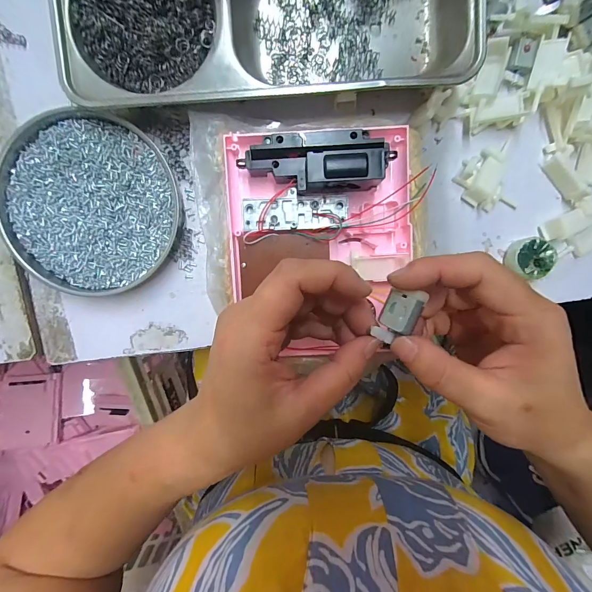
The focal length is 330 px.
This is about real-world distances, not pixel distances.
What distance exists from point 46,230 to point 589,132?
423 mm

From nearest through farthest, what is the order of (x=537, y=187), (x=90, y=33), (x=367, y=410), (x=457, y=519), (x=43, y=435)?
1. (x=457, y=519)
2. (x=90, y=33)
3. (x=537, y=187)
4. (x=367, y=410)
5. (x=43, y=435)

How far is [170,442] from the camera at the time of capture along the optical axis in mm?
193

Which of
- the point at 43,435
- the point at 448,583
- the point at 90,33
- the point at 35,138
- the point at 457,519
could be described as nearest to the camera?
the point at 448,583

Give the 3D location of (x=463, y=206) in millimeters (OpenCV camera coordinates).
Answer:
(142, -76, 276)

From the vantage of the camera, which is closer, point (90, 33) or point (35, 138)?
point (90, 33)

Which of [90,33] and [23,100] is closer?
[90,33]

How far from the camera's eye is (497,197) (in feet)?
0.886

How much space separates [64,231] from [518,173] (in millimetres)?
371

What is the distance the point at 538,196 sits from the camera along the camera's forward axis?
10.91 inches

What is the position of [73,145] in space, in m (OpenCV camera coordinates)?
(-0.170, -0.115, 0.250)

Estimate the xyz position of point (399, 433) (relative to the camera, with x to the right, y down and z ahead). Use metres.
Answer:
(0.108, 0.144, 0.341)

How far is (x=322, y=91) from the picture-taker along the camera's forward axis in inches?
9.87

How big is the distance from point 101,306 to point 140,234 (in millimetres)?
73

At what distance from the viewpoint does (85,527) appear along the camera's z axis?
0.712ft

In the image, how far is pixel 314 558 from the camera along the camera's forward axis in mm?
167

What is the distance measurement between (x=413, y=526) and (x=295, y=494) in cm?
7.1

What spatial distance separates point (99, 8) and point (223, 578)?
1.145 feet

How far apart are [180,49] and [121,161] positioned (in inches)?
3.57

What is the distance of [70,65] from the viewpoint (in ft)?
0.717

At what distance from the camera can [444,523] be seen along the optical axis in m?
0.181

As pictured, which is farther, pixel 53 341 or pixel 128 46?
pixel 53 341

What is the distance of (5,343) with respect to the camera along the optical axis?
277mm
